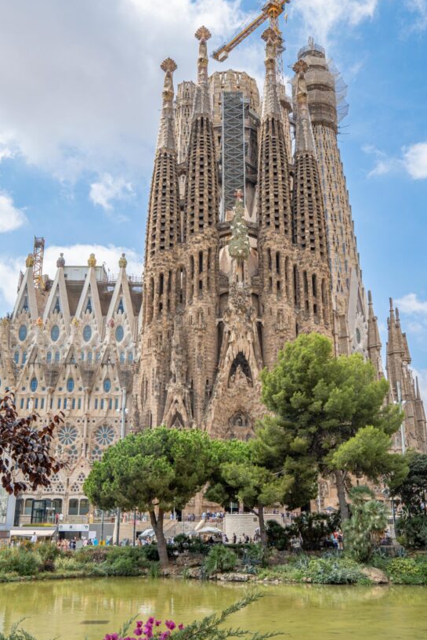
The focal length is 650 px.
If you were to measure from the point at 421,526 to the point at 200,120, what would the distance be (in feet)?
141

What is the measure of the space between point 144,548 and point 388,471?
35.3ft

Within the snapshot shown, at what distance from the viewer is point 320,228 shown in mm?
56621

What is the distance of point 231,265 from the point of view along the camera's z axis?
176 ft

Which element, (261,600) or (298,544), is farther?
(298,544)

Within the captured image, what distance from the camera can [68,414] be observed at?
6320 centimetres

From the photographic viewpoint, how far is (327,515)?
95.1ft

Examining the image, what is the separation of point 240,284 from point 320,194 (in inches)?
504

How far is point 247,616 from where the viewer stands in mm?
14542

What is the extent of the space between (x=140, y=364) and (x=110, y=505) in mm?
25616

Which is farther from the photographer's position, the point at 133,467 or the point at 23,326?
the point at 23,326

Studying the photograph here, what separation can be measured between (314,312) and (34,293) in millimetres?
34822

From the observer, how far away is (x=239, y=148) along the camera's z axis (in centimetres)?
6546

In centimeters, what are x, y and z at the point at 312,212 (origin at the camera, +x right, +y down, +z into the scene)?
(861, -937, 5672)

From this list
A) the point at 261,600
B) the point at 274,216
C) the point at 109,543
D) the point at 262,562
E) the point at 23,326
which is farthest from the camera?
the point at 23,326

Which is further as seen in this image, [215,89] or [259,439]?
[215,89]

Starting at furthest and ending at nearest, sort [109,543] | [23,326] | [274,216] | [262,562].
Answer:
[23,326] → [274,216] → [109,543] → [262,562]

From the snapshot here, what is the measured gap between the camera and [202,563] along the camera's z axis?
980 inches

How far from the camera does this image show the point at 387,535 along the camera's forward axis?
1254 inches

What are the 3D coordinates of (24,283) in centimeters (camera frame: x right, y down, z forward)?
(-2146, -411, 7392)

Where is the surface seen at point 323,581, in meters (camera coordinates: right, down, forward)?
(3.70, 8.76, 21.97)

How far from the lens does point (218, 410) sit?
48.2 meters

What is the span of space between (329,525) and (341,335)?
43.7 m
